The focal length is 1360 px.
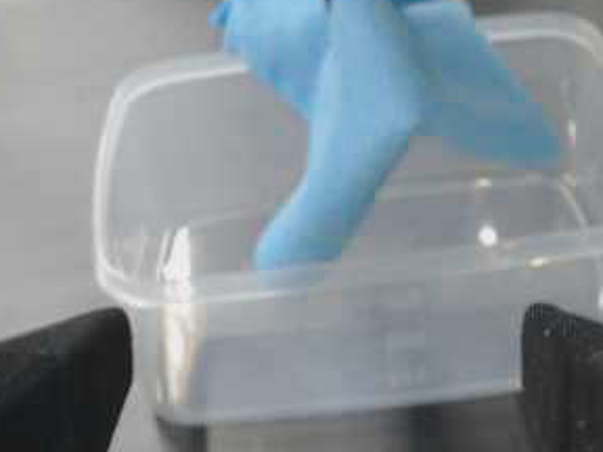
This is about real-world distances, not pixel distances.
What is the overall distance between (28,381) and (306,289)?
1.162ft

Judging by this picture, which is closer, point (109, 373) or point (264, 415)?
point (109, 373)

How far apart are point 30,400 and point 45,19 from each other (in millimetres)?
696

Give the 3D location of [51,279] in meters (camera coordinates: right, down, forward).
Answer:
(-0.116, 0.025, 0.631)

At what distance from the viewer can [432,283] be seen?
48.1cm

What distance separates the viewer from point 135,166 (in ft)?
1.94

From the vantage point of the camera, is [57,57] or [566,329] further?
[57,57]

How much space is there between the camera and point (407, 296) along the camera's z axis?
19.08 inches

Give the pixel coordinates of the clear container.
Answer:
[382,317]

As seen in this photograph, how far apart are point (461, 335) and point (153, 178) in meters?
0.17

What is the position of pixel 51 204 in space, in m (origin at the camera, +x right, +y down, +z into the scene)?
(-0.123, -0.011, 0.671)

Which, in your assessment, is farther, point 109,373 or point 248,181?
point 248,181

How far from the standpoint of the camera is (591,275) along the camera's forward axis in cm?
49.0

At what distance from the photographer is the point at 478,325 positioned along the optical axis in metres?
0.50

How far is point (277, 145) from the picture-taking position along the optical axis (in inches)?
24.41

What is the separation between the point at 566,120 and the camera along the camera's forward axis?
61.0 centimetres

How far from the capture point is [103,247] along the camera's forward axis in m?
0.51

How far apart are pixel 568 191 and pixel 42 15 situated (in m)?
0.34
